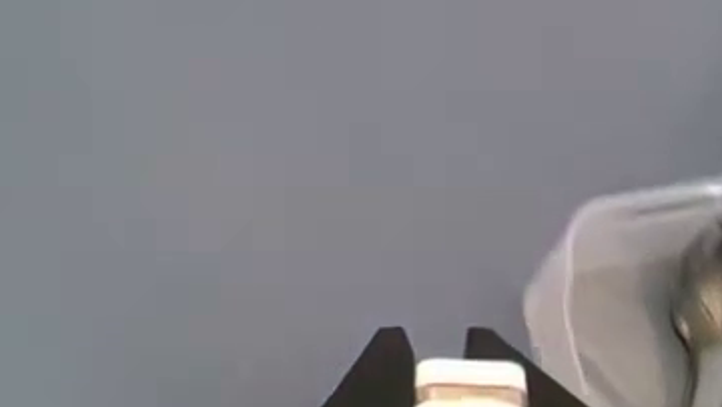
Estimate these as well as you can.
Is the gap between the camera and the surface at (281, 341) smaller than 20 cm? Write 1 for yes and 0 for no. 0
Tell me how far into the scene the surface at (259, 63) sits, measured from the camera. About 38.7 cm.
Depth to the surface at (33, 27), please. About 39.1 cm.
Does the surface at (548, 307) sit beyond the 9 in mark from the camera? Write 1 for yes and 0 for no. 1
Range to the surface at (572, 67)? About 39.4 cm.
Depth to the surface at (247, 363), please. About 32.2 cm.
